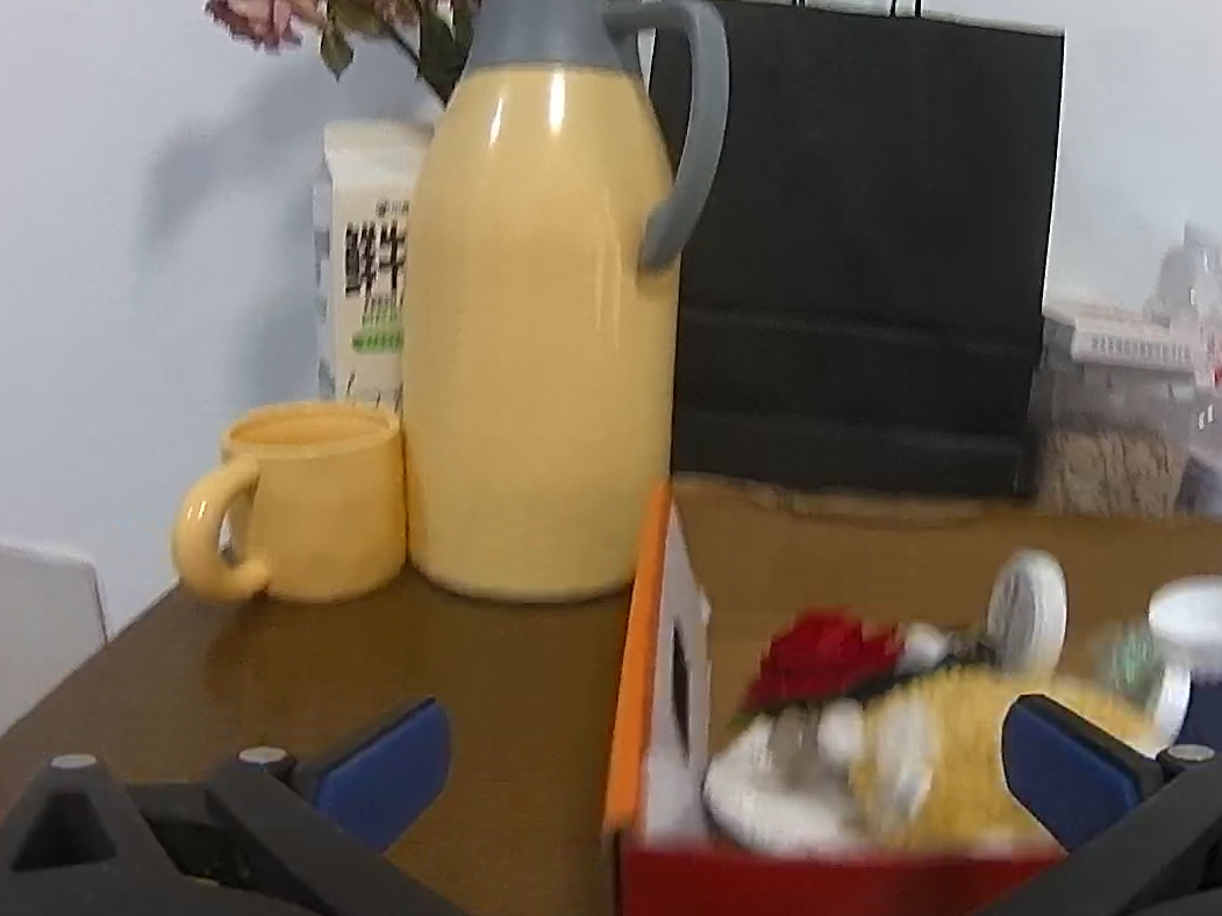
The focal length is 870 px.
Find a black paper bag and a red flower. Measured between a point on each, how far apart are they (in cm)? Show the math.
Black paper bag: at (858, 338), depth ≈ 51.2 cm
Red flower: at (826, 653), depth ≈ 30.3 cm
Offset across the image ≈ 15.4 cm
Depth offset = 51.2 − 30.3 = 20.9 cm
Total distance = √(offset across the image² + depth offset²) = √(15.4² + 20.9²) = 26.0 cm
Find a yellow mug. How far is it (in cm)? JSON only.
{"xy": [309, 480], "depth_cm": 36.3}
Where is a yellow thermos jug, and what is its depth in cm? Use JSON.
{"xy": [548, 213], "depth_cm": 35.6}
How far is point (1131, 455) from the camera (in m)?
0.51
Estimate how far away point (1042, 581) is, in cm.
24.4
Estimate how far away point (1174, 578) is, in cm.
38.7
